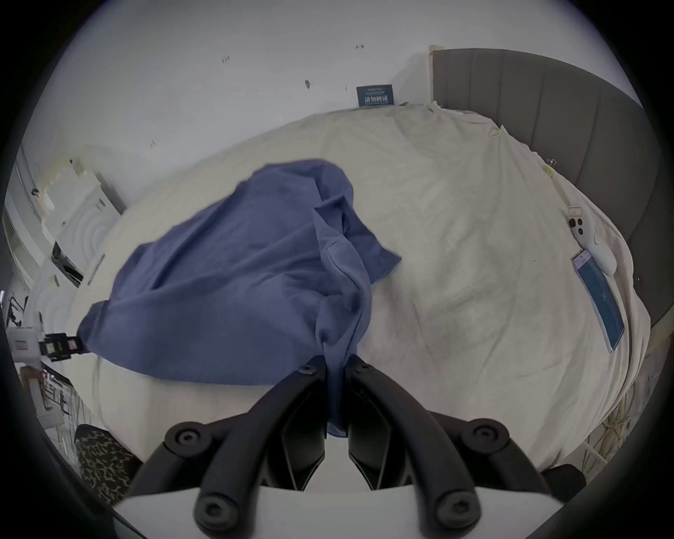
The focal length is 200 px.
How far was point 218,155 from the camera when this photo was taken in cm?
68.3

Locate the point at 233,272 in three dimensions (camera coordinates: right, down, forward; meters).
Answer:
(-0.129, 0.003, 0.226)

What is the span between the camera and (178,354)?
7.39 inches

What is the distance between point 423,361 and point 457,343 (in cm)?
3.5

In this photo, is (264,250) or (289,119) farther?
(289,119)

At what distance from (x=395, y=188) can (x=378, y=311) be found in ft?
0.615

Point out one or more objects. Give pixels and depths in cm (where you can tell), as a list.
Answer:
- white remote (594, 244)
- shirt (237, 273): 22.6 cm
- grey headboard (548, 121)

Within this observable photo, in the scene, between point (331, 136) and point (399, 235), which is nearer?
point (399, 235)

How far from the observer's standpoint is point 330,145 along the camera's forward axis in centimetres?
40.5

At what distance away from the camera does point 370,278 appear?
19.2 cm

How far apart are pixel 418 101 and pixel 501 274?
106.6 cm

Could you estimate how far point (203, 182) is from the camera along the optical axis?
1.597 feet

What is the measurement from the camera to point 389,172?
0.292 metres

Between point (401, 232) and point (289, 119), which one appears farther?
point (289, 119)

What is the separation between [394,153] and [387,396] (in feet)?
1.268

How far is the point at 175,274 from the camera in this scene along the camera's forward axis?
0.255m

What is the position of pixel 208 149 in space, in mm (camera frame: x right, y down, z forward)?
(-720, -676, 830)

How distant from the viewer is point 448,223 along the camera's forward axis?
21.5cm
